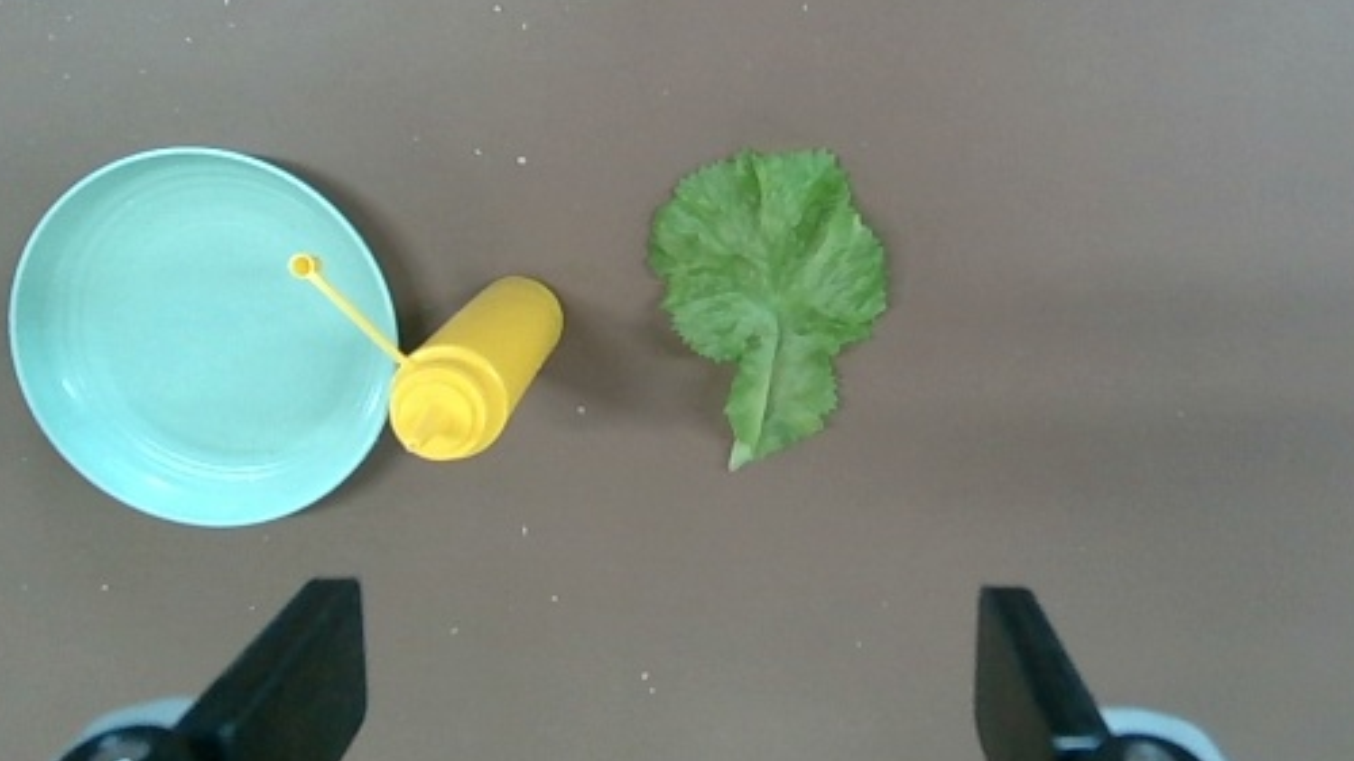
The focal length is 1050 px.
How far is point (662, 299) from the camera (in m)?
0.55
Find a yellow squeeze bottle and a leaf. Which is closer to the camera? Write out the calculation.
Yellow squeeze bottle: pixel (461, 385), depth ≈ 40.3 cm
Leaf: pixel (770, 264), depth ≈ 53.6 cm
Comparison: 40.3 < 53.6
Closer: yellow squeeze bottle
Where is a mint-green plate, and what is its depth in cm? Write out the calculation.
Location: (190, 375)
Edge pixels: (201, 150), (201, 524)
Apparent size = 524 - 150 = 374 px
True size ≈ 19.7 cm
Depth = focal length * true size / apparent size = 1050 * 19.7 / 374 = 55.3 cm
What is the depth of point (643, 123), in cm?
53.8
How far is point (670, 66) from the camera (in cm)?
53.4
